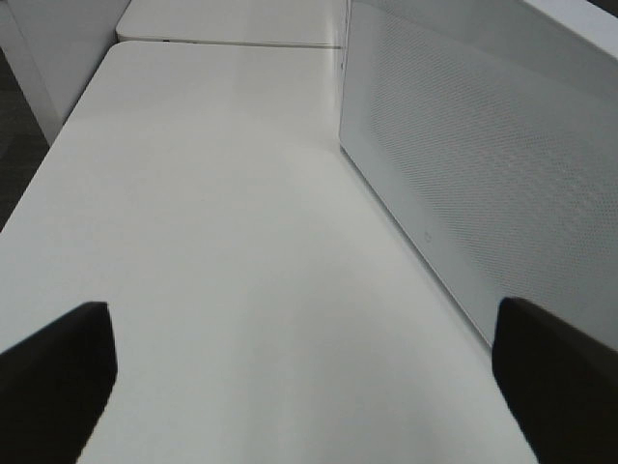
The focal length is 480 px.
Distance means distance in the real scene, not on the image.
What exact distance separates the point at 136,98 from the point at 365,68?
326 millimetres

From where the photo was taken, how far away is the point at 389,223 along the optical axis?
1.581 feet

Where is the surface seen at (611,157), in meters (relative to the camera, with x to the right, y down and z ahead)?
(0.150, -0.026, 0.236)

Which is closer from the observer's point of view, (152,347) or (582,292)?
(582,292)

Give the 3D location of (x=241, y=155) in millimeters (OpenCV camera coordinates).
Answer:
(-75, -64, 549)

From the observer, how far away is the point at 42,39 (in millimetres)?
544

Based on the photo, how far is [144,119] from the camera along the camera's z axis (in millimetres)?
590

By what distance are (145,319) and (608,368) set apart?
1.248 feet

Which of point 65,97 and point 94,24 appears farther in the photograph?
point 94,24

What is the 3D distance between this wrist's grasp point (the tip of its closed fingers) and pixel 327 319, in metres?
0.295

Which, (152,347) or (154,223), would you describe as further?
(154,223)

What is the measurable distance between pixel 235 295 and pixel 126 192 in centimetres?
17.8

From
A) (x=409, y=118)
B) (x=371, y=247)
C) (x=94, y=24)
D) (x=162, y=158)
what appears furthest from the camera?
(x=94, y=24)

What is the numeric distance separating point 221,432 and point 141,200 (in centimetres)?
25.5

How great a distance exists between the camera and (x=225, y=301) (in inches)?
16.53

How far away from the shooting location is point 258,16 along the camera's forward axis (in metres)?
0.769

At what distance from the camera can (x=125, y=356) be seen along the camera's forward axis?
1.264ft

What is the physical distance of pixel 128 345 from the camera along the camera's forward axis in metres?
0.392

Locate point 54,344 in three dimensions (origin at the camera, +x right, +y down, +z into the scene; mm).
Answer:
(-49, 26, 94)

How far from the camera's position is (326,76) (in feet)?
2.152

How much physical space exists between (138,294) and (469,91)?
318 mm

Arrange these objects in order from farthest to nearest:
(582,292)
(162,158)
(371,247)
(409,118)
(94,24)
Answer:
(94,24) → (162,158) → (371,247) → (409,118) → (582,292)

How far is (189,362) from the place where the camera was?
38.2 centimetres

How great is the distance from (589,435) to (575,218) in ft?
0.692

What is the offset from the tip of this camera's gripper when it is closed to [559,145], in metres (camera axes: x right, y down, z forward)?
(0.139, -0.068, 0.144)

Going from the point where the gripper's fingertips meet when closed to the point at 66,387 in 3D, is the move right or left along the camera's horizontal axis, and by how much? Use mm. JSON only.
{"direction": "left", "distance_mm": 49}

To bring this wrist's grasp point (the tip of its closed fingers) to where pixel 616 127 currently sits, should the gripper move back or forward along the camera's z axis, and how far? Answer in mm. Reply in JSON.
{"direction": "forward", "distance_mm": 108}
